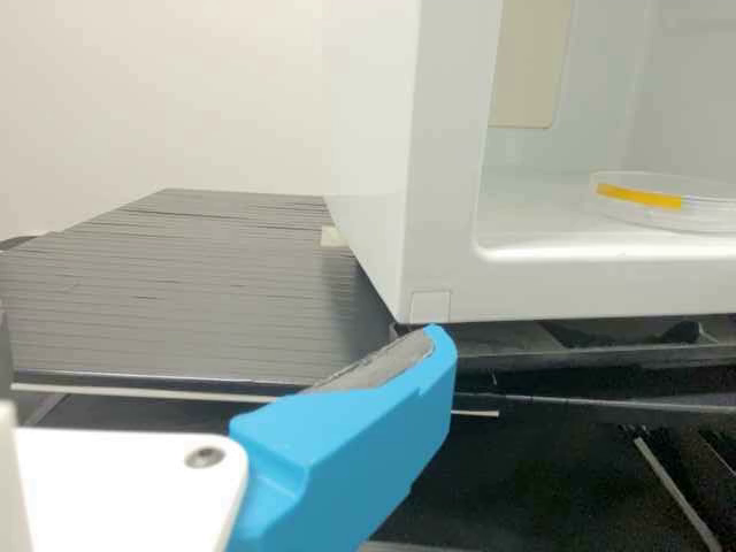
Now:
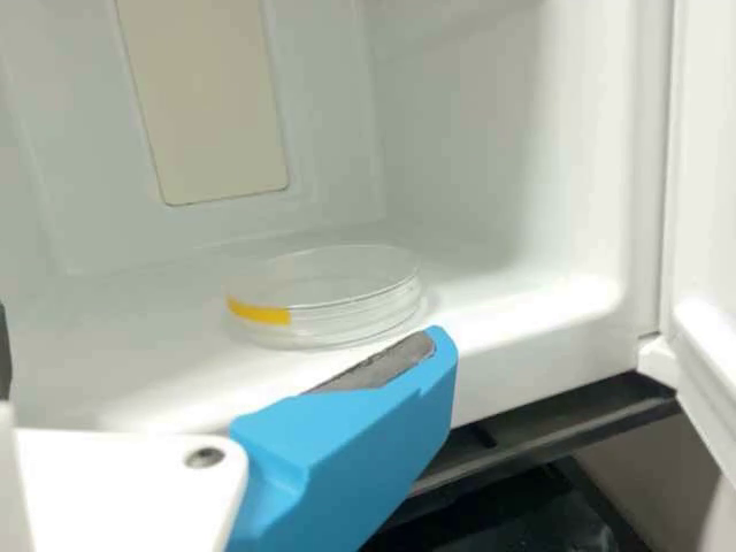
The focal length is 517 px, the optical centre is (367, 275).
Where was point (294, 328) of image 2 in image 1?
[682, 213]
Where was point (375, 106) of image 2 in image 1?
[645, 70]
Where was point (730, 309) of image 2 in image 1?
out of view
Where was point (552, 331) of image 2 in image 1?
out of view
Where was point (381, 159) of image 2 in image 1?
[635, 117]
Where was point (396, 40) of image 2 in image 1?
[694, 18]
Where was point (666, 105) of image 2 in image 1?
out of view
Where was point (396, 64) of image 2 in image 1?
[687, 38]
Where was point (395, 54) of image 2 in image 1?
[688, 30]
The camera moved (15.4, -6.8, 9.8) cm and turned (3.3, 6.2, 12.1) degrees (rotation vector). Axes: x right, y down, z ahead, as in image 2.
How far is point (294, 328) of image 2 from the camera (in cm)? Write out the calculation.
Match in image 1: (682, 213)
Lens distortion: small
Corrected for the turn = (682, 213) rotated by (-3.3, -6.2, -12.1) degrees = (593, 191)
Shift in x = 593 - 294 = 299 px
Pixels from centre = 593 - 367 = 226 px
Depth = (focal length * move right - pixels from centre * move ahead) / shift = (517 * 15.4 - 226 * 9.8) / 299 = (7961.8 - 2214.8) / 299 = 5747 / 299 = 19.2 cm
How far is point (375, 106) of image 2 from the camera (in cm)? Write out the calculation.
Match in image 1: (645, 70)
Lens distortion: small
Corrected for the turn = (645, 70) rotated by (-3.3, -6.2, -12.1) degrees = (530, 68)
Shift in x = 530 - 375 = 155 px
Pixels from centre = 530 - 367 = 163 px
Depth = (focal length * move right - pixels from centre * move ahead) / shift = (517 * 15.4 - 163 * 9.8) / 155 = (7961.8 - 1597.4) / 155 = 6364.4 / 155 = 41.1 cm
